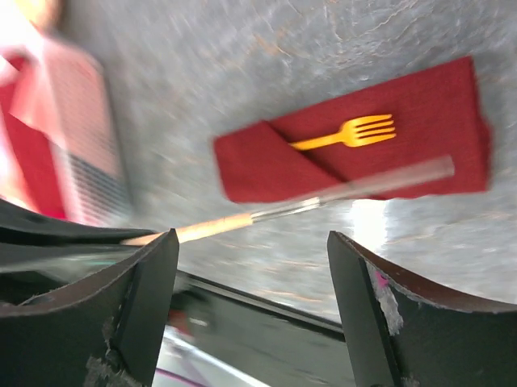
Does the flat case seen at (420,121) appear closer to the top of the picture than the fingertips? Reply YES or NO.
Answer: YES.
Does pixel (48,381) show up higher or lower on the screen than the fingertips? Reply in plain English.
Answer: Pixel (48,381) is lower in the image.
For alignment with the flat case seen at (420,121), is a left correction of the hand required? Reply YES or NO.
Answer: NO
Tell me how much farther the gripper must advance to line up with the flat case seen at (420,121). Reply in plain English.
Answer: The forward offset of the flat case seen at (420,121) from the gripper's fingertips along the gripper's axis is 10.6 cm.
